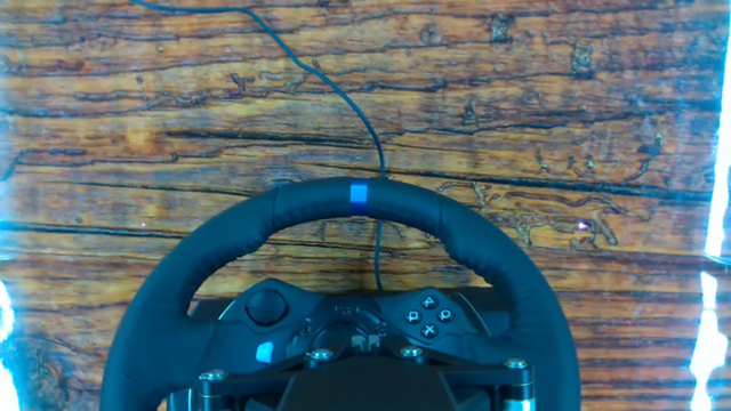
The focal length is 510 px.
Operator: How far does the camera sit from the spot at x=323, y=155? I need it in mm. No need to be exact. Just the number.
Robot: 472
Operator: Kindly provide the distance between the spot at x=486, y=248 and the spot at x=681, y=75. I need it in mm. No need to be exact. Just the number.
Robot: 267
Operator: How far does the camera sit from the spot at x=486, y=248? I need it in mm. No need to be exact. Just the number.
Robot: 353
